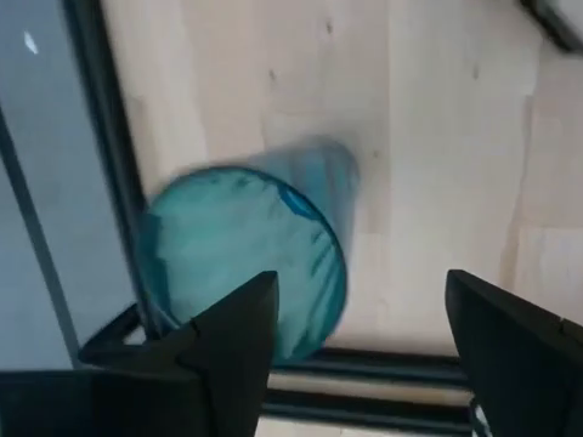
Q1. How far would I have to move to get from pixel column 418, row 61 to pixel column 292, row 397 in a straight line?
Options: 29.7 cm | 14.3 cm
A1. 29.7 cm

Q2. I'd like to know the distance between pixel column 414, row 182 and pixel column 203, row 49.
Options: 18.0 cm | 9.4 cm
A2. 18.0 cm

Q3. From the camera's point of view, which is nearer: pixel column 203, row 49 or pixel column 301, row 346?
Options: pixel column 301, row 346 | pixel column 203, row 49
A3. pixel column 301, row 346

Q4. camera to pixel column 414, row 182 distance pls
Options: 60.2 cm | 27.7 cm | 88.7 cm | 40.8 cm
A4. 27.7 cm

